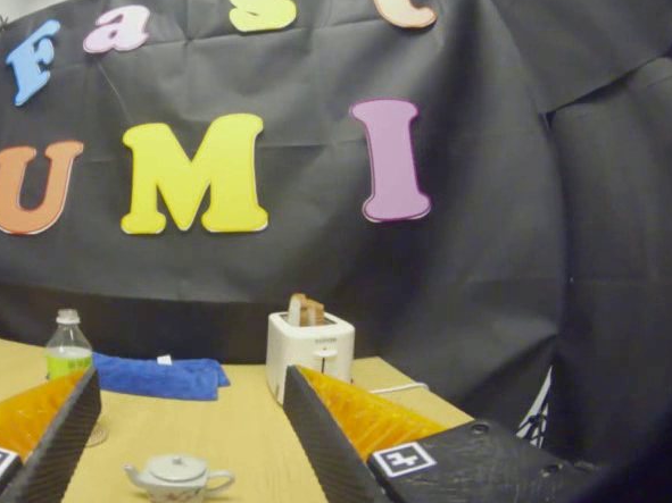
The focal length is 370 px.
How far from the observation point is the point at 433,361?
84.7cm

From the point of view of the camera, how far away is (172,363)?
0.758m

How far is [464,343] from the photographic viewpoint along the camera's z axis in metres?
0.842

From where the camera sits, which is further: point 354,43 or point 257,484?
point 354,43

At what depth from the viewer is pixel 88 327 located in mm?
756

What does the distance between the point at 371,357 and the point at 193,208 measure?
1.914 ft

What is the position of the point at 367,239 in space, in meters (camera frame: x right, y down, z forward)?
(0.072, -0.031, 0.830)

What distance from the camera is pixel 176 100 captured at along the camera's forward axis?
0.826 meters

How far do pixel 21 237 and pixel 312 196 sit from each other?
791 millimetres

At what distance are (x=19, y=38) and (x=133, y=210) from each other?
43.02 inches

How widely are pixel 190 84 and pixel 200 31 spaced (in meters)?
0.230

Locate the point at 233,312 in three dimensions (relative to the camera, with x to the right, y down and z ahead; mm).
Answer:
(-222, 156, 803)

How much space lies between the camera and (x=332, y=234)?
2.698 ft

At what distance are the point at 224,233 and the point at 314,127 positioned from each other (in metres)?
0.351

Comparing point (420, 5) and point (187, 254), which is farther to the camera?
point (420, 5)

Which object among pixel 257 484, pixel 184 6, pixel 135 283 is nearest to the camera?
pixel 257 484

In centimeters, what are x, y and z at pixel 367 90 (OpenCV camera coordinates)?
(10.9, -43.8, 85.3)

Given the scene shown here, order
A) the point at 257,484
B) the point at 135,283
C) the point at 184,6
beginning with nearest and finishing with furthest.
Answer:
1. the point at 257,484
2. the point at 135,283
3. the point at 184,6

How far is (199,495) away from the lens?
0.267 meters

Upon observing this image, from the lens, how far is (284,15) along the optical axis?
887 mm

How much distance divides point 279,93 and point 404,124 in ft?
1.040

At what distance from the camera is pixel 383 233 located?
0.832 meters

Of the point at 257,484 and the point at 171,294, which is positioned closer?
the point at 257,484
